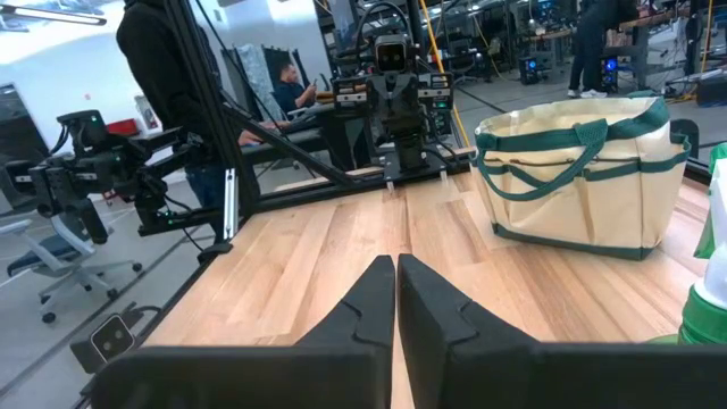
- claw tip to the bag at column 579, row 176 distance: 32 cm.
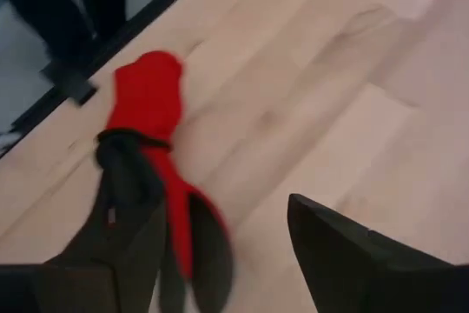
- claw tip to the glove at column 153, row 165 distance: 8 cm.
